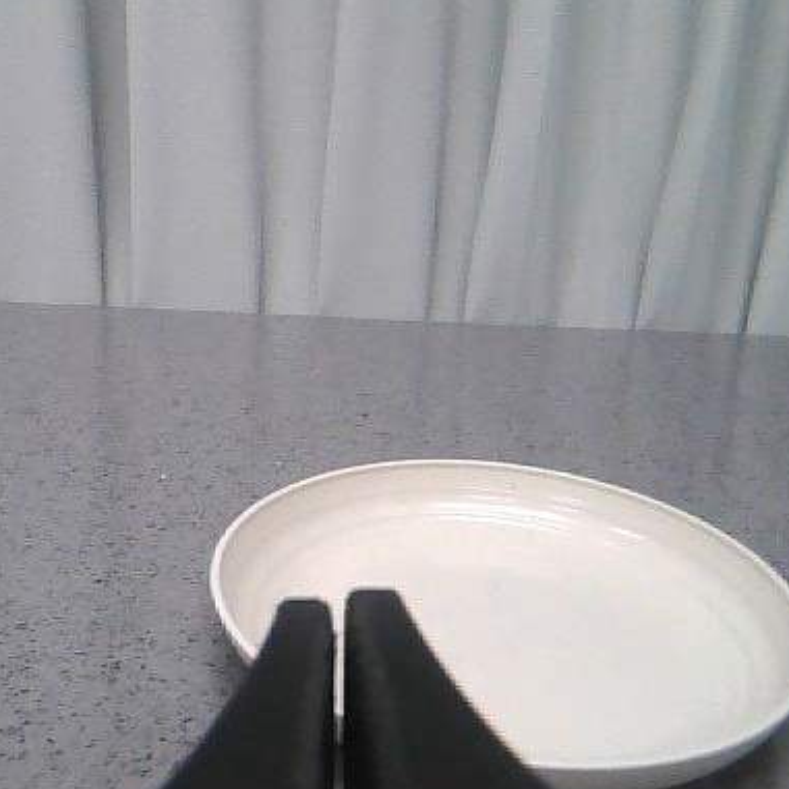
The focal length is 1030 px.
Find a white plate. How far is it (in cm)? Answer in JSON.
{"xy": [616, 634], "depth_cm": 35.5}
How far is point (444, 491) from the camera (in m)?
0.434
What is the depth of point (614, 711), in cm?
31.6
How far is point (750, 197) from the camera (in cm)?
75.9
